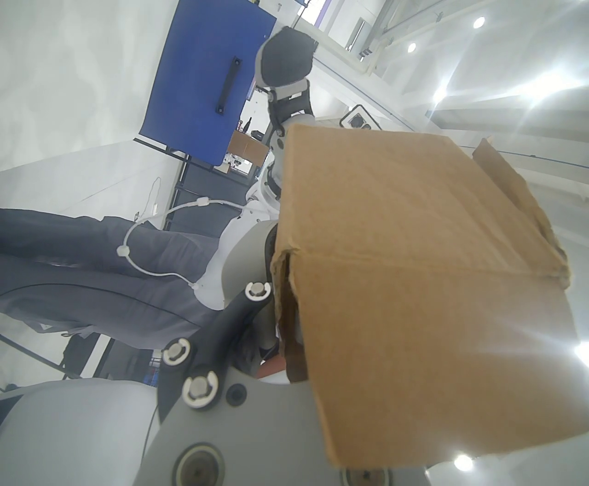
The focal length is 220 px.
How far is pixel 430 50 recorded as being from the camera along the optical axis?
4.334 meters

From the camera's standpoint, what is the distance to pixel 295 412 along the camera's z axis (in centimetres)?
5.4

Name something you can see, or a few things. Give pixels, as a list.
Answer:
- carton [414,275]

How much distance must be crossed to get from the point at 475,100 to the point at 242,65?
5261 millimetres

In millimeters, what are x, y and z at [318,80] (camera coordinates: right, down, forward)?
(746, -3773, 4974)

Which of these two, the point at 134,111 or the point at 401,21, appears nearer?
the point at 134,111

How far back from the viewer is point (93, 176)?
1542 mm

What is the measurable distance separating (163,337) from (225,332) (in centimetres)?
80.7

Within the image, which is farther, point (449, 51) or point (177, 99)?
point (449, 51)

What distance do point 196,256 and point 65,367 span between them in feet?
3.491

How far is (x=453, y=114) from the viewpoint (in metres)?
4.225

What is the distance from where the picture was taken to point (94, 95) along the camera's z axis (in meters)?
0.281

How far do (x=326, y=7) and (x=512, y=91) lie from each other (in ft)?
13.514

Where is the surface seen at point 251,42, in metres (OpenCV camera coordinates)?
(-0.086, -0.495, 0.519)

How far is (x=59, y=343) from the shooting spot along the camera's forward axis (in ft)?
3.541

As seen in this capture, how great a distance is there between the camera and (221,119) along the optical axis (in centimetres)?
58.3

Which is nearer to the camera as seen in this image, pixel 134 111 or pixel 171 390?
pixel 171 390

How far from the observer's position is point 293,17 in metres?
4.215
